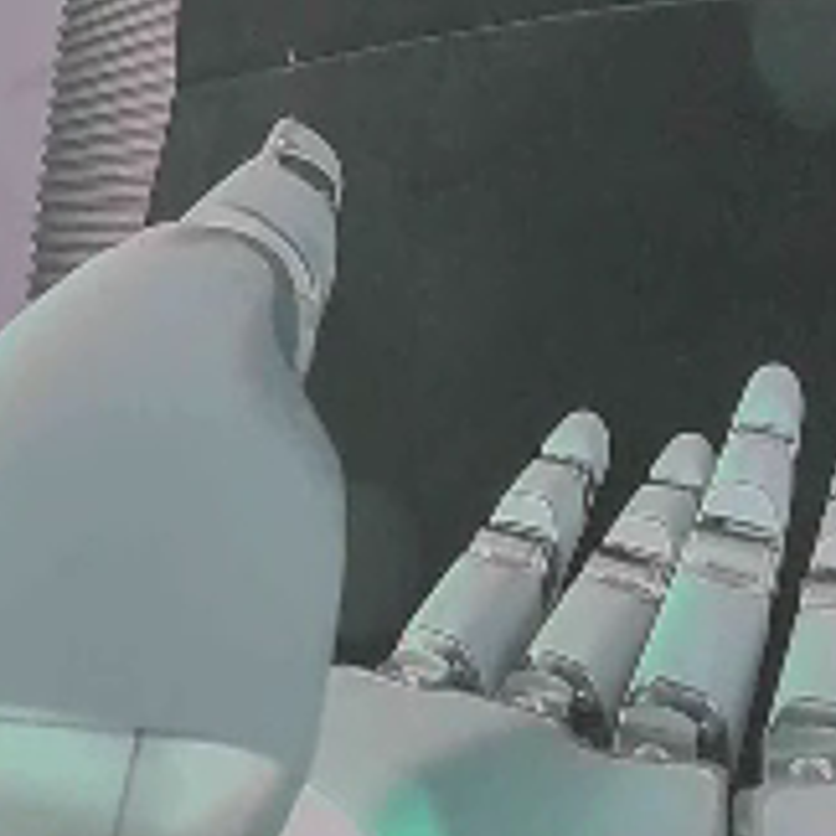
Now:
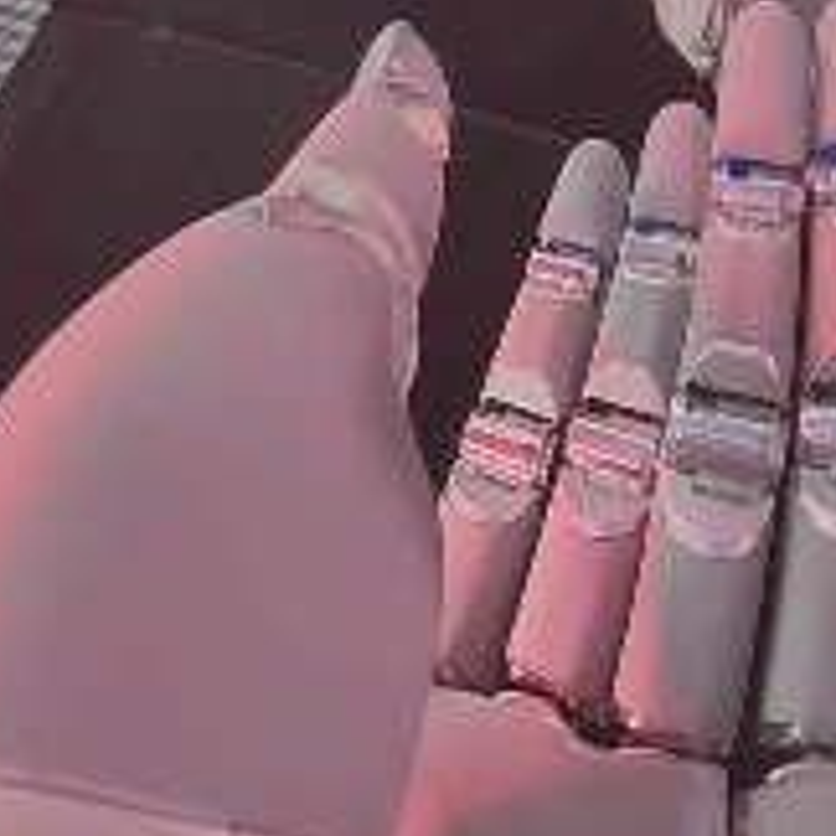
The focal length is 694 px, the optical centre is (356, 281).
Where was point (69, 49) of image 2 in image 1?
[207, 121]
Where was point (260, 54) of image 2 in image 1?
[402, 42]
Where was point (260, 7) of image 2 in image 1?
out of view
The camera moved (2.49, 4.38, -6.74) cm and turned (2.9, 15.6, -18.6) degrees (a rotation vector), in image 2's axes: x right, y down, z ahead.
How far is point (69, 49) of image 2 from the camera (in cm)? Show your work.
Match in image 1: (207, 121)
Lens distortion: too large to triangulate
Depth ≈ 106.1 cm
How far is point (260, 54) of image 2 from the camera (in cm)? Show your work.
Match in image 1: (402, 42)
Lens distortion: too large to triangulate
Depth ≈ 90.9 cm
